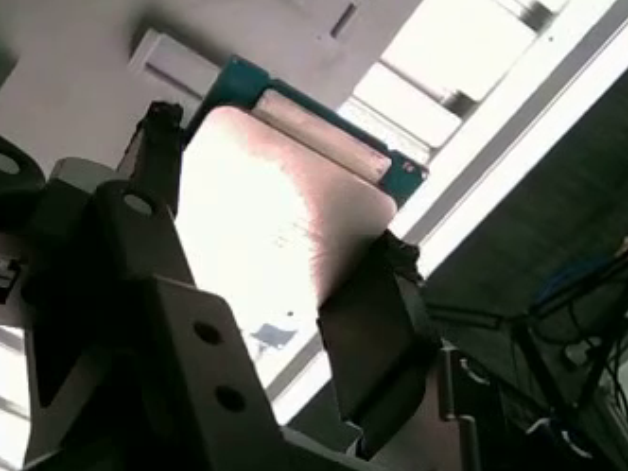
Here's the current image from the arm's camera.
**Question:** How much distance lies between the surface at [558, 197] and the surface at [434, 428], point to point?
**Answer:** about 126.0cm

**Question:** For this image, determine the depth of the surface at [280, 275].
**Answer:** about 15.2cm

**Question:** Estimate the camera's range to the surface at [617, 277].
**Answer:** about 128.1cm

